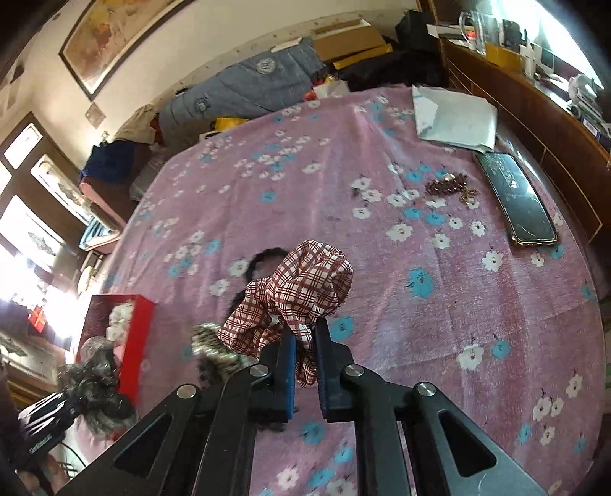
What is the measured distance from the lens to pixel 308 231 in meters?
0.27

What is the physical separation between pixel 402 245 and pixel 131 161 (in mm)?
2049

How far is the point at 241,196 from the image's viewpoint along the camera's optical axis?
1.177ft

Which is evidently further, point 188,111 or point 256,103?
point 188,111

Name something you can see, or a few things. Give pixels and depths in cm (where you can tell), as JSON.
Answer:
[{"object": "brown bead bracelet", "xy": [451, 186]}, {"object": "phone", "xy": [515, 202]}, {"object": "wooden rail", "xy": [535, 110]}, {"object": "red plaid scrunchie", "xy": [301, 290], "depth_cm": 11.6}]

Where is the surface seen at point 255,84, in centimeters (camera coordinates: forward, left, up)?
(116.1, 29.8, 114.4)

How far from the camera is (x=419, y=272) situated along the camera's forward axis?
0.668 ft

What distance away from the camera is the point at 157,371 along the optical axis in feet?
0.81

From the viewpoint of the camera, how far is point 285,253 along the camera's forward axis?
0.26 metres

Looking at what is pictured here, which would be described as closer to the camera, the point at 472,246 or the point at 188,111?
the point at 472,246

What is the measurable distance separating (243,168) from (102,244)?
2554 millimetres

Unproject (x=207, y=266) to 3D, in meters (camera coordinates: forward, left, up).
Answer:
(0.306, 0.129, -0.004)

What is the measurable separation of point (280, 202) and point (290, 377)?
10.74 inches

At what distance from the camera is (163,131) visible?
1.50 metres

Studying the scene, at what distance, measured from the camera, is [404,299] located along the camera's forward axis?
196 mm

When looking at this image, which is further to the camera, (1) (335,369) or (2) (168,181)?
(2) (168,181)

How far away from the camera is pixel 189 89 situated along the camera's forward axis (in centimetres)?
132.1

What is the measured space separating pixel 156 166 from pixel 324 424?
77.76 inches
